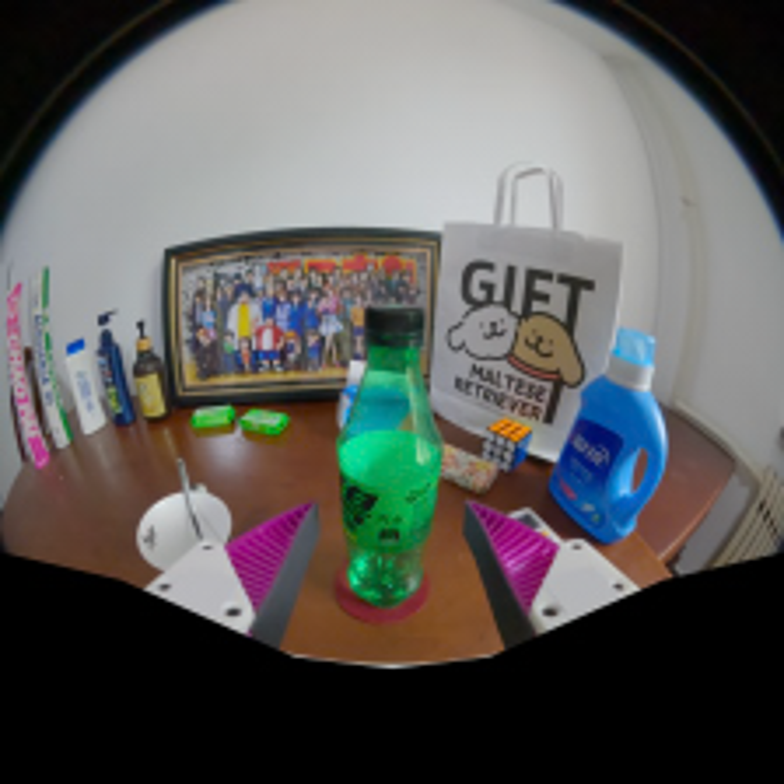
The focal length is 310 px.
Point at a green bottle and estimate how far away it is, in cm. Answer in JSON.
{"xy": [390, 446], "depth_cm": 16.0}
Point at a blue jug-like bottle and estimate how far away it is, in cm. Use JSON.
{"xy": [617, 418], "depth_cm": 26.0}
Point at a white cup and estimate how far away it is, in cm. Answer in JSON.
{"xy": [166, 533], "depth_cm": 19.5}
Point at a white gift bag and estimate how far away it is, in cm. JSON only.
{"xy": [523, 316], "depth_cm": 41.4}
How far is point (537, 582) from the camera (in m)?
0.076
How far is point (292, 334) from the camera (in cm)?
58.5
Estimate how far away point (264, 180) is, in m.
0.497
